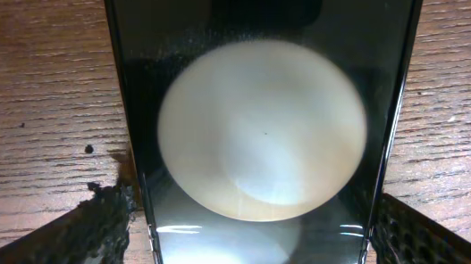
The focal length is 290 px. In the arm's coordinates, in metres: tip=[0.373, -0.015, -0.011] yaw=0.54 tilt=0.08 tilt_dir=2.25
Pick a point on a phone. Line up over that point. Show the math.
Phone: at (264, 30)
Where the gripper would land: (252, 206)
Offset right in the image ≈ 0.003 m
Offset up in the image ≈ 0.057 m
Image right, in the arm's axes = (cos(yaw), sin(yaw)) = (cos(0.54), sin(0.54)) = (0.858, 0.514)
Image up, in the arm's axes = (-sin(yaw), cos(yaw)) = (-0.514, 0.858)
Move = offset right × image right + offset up × image up = 0.003 × (0.858, 0.514) + 0.057 × (-0.514, 0.858) = (-0.027, 0.050) m
Target = tip + move = (0.373, -0.015) + (-0.027, 0.050) = (0.346, 0.035) m
Length of the move = √((-0.027)² + 0.050²) = 0.057 m
Lined up before moving (within 0.02 m)? 0.057 ≥ 0.02, so no
